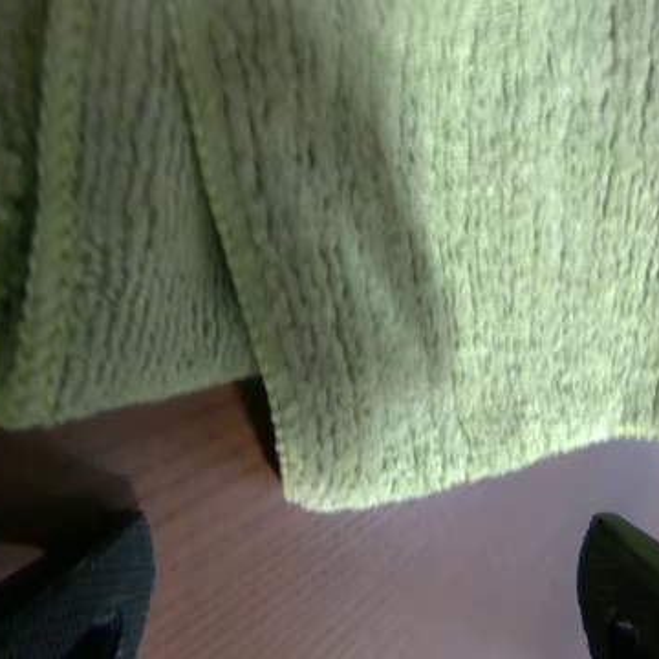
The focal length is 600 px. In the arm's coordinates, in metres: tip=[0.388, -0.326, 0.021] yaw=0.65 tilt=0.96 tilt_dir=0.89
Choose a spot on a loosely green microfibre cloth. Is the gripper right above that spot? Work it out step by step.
Loosely green microfibre cloth: at (577, 204)
Spot straight below the gripper: (223, 482)
Error right in the image ≈ 0.064 m
Error up in the image ≈ 0.052 m
Image right, in the arm's axes = (cos(yaw), sin(yaw)) = (cos(0.65), sin(0.65)) = (0.796, 0.605)
Image up, in the arm's axes = (-sin(yaw), cos(yaw)) = (-0.605, 0.796)
Move = error right * image right + error up * image up = 0.064 * (0.796, 0.605) + 0.052 * (-0.605, 0.796) = (0.019, 0.080) m
Target = tip + move = (0.388, -0.326) + (0.019, 0.080) = (0.407, -0.246) m
Length of the move = sqrt(0.019^2 + 0.080^2) = 0.082 m
Lined up (within 0.02 m)? 0.082 >= 0.02, so no
